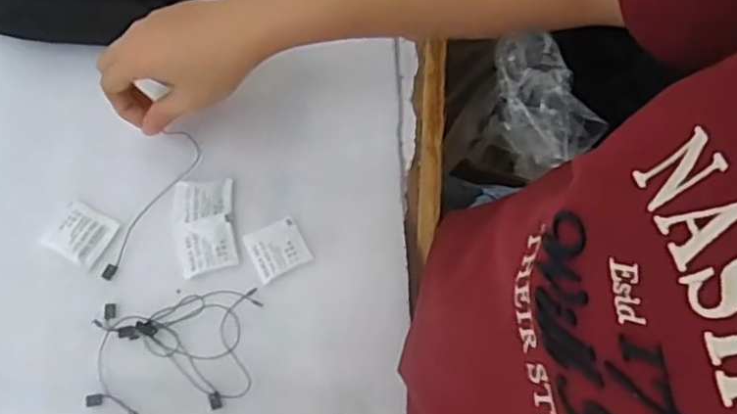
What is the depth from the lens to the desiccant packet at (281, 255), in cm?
46.6
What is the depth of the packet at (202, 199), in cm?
47.3
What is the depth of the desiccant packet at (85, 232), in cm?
46.0
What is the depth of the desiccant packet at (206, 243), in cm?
46.2
